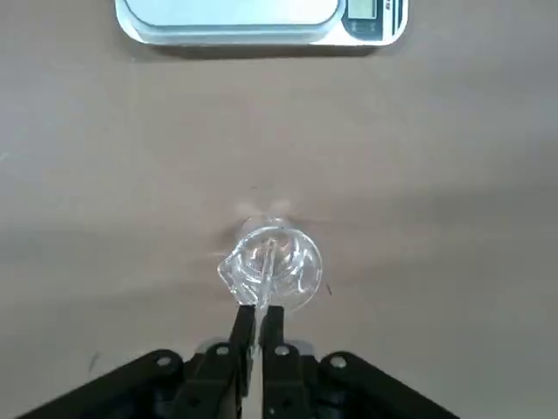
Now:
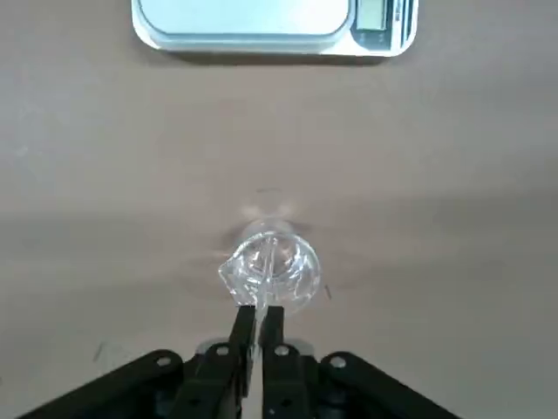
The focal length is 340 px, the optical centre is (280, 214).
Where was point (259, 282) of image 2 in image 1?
[258, 281]
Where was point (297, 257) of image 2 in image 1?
[296, 253]
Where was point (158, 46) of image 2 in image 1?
[145, 41]
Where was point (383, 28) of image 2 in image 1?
[374, 16]
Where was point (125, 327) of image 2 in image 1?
[120, 335]
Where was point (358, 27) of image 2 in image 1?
[350, 16]
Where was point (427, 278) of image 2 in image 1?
[428, 271]
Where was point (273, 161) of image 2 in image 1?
[267, 156]
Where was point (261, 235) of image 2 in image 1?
[259, 231]
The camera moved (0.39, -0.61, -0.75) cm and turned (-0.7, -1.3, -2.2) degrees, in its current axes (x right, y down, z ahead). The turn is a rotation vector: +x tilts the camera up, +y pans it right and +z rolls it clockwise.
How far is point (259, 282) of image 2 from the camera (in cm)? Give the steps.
Match in image 1: (258, 281)
Lens distortion: small
Without the rotation = (258, 281) rotated by (0.7, 1.3, 2.2) degrees = (263, 276)
Parallax in y = 276 - 282 = -6 px, too small to triangulate
Depth ≈ 21.9 cm
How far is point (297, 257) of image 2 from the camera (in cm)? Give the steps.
Match in image 1: (296, 253)
Lens distortion: small
Without the rotation = (296, 253) rotated by (0.7, 1.3, 2.2) degrees = (302, 250)
Parallax in y = 250 - 257 = -7 px, too small to triangulate
Depth ≈ 24.0 cm
